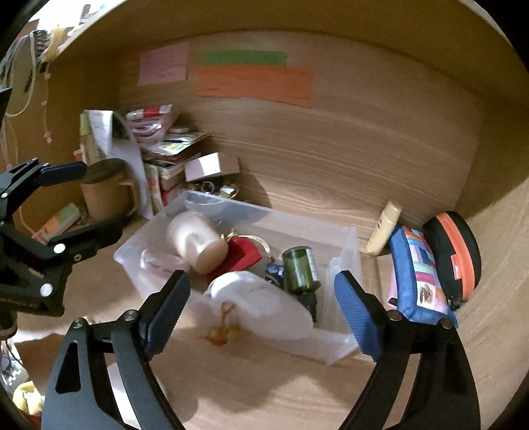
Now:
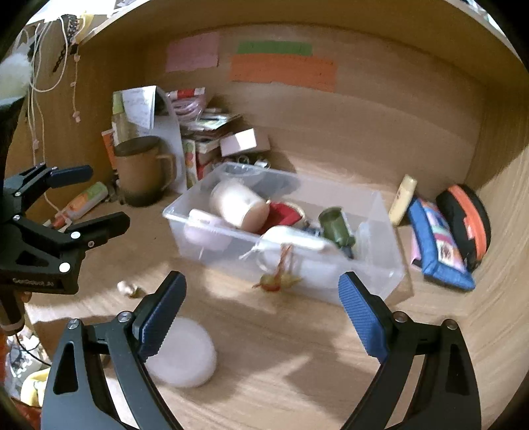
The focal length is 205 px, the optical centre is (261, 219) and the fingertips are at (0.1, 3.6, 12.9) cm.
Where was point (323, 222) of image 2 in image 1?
[286, 261]
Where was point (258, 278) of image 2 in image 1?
[207, 328]
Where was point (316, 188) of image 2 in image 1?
[283, 220]
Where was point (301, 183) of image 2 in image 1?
[266, 215]
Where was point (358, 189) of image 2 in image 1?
[330, 224]
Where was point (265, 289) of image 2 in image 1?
[212, 342]
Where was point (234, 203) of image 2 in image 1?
[190, 241]
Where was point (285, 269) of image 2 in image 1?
[234, 322]
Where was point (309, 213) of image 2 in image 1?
[276, 245]
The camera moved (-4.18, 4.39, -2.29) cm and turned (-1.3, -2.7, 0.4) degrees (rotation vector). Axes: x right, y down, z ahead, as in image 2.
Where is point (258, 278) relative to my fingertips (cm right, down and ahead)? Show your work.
In image 1: (207, 328)
Lens distortion: too large to triangulate
Depth ≈ 22.5 cm
Right of the camera ≈ -0.4 cm
Down from the camera ≈ 6.7 cm
Offset = (right, down, depth) - fingertips = (-0.4, 6.7, 22.5) - (0.1, 3.6, 12.9) = (-0.5, 3.1, 9.6) cm
If I closed now, would that point be between the fingertips? no
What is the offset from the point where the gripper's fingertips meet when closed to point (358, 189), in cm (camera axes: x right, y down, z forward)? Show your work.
In image 1: (330, 224)
Lens distortion: too large to triangulate
Depth ≈ 28.2 cm
Right of the camera ≈ 14.7 cm
Down from the camera ≈ -4.5 cm
Offset = (right, down, depth) - fingertips = (14.7, -4.5, 28.2) - (0.1, 3.6, 12.9) = (14.6, -8.1, 15.3) cm
If I closed now, would that point be between the fingertips? no
